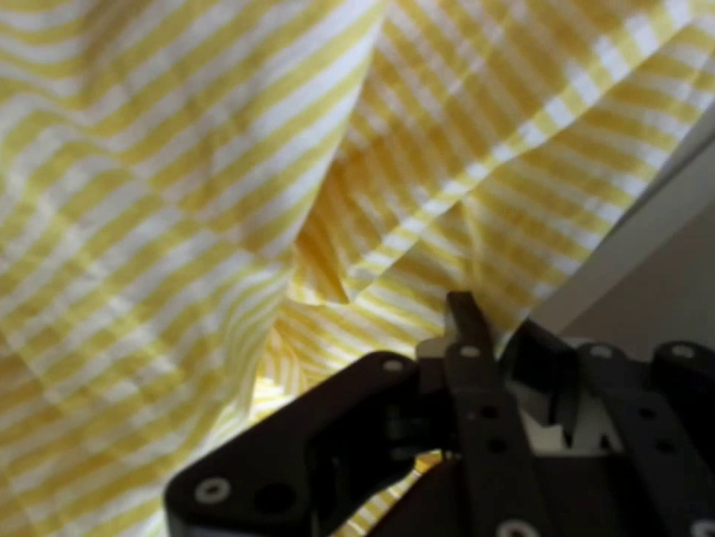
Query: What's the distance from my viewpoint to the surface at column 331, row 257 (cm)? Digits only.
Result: 15.4
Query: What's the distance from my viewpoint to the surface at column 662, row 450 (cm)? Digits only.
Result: 8.5
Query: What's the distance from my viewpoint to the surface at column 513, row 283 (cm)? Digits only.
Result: 14.0
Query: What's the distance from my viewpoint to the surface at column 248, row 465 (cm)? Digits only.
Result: 9.0
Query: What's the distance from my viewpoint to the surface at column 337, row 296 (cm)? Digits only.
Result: 15.6
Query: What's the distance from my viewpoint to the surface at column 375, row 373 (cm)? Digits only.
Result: 11.6
